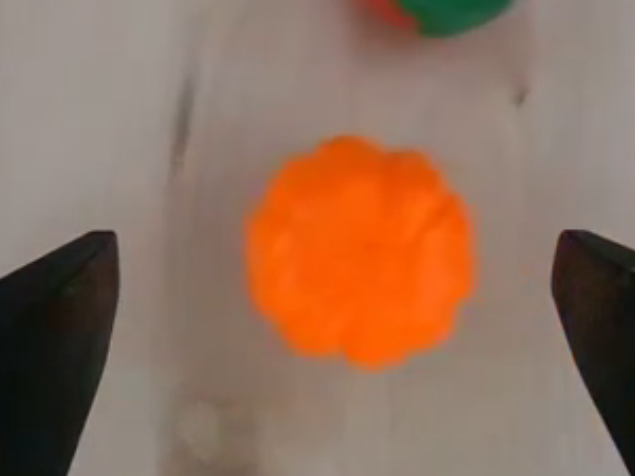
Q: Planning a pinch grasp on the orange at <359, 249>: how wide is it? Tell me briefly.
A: To fit around the orange at <359, 249>, the fingers should spread 48 mm.
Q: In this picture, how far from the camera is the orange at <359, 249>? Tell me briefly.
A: The camera sees the orange at <359, 249> at a depth of 140 mm.
